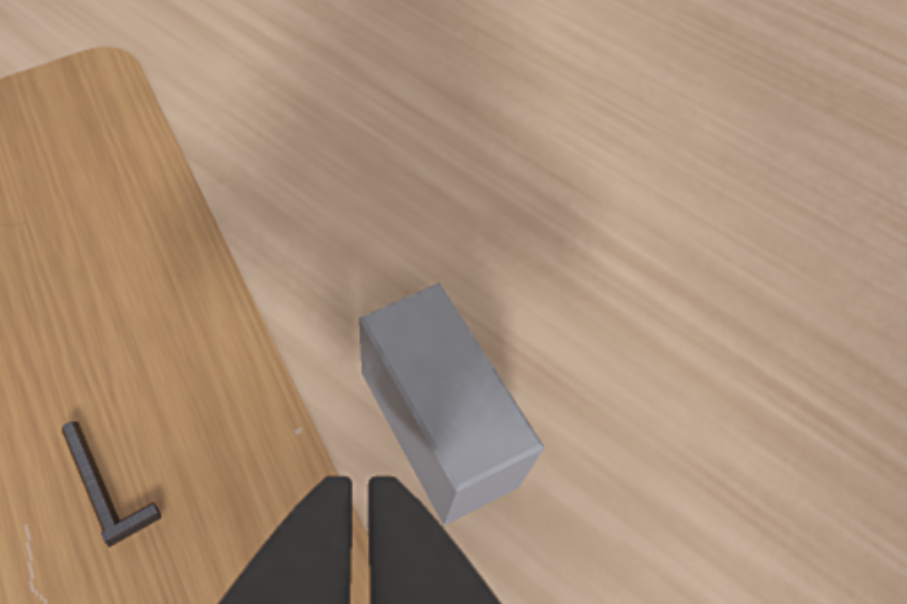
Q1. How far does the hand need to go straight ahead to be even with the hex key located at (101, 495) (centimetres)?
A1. 3 centimetres

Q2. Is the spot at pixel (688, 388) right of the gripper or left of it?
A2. right

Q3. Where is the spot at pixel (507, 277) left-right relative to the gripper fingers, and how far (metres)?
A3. 0.04 metres to the right

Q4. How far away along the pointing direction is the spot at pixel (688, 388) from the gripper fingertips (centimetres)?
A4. 5 centimetres

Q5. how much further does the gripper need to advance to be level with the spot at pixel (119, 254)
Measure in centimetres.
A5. 9 centimetres

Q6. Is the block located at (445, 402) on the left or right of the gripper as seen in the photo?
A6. right

